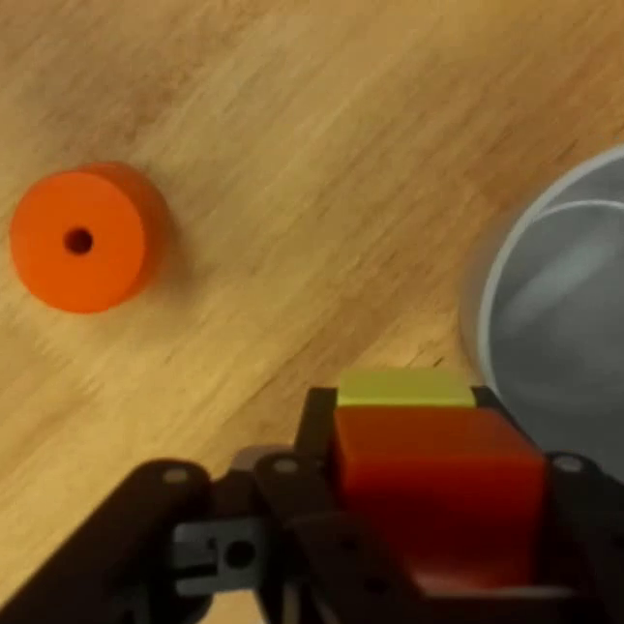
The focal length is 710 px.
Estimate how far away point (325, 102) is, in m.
0.218
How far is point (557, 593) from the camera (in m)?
0.097
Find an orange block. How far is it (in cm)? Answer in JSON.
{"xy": [441, 472], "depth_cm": 12.3}
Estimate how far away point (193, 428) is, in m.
0.232
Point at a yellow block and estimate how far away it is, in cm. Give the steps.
Position in the image: (372, 385)
Opposite edges: (339, 386), (469, 388)
Size in the image = √((469 - 339)² + (388 - 386)²) = 130 px
True size ≈ 2.9 cm
Distance = focal length × true size / size in the image = 710 × 2.9 / 130 = 15.8 cm
